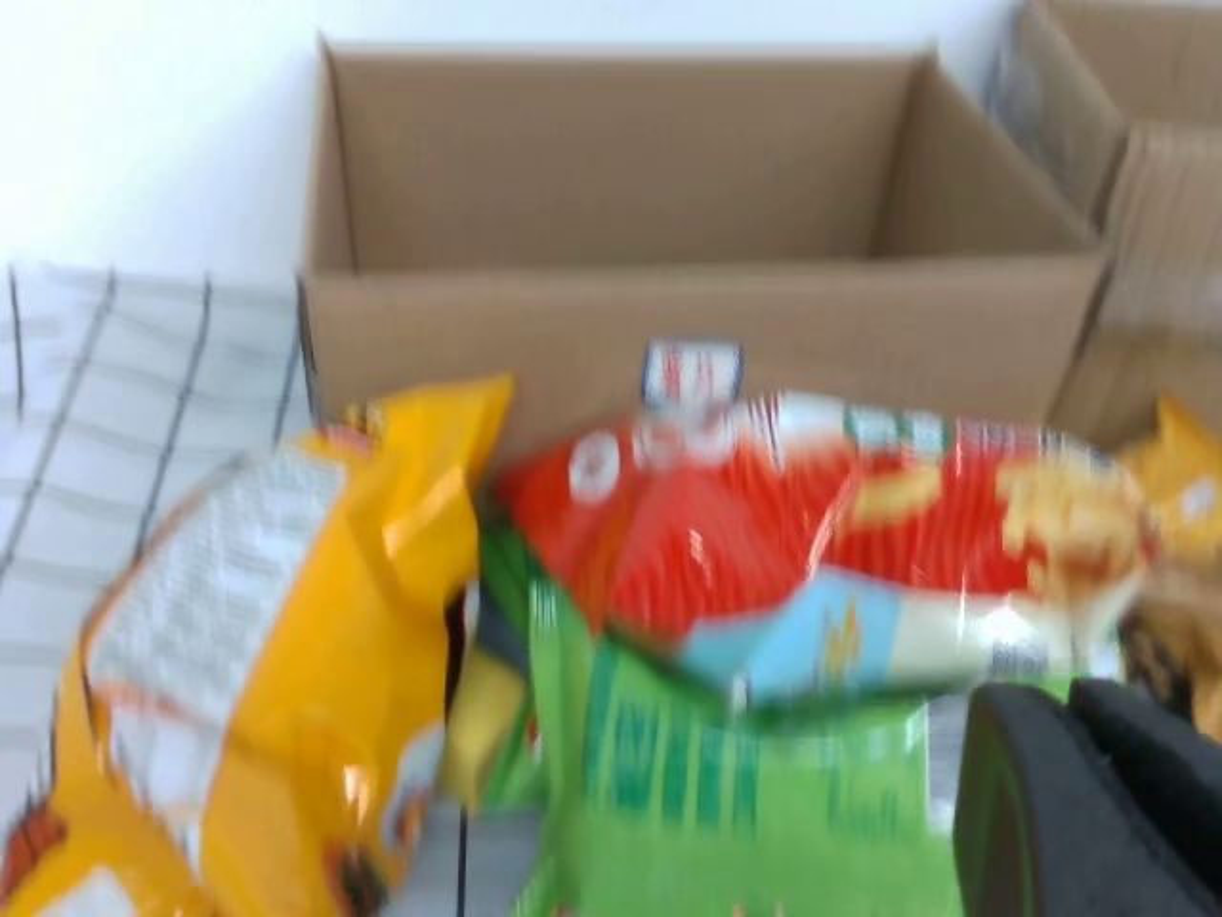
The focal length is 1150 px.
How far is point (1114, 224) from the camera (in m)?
0.482
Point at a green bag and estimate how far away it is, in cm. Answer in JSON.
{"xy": [690, 807], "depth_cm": 33.4}
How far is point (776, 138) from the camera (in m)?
0.610
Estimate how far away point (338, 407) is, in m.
0.426
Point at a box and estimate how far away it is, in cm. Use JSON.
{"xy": [531, 218], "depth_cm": 62.3}
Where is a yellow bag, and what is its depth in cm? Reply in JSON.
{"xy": [249, 744], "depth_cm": 32.8}
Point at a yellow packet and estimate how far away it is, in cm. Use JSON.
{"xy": [1177, 467], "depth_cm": 51.0}
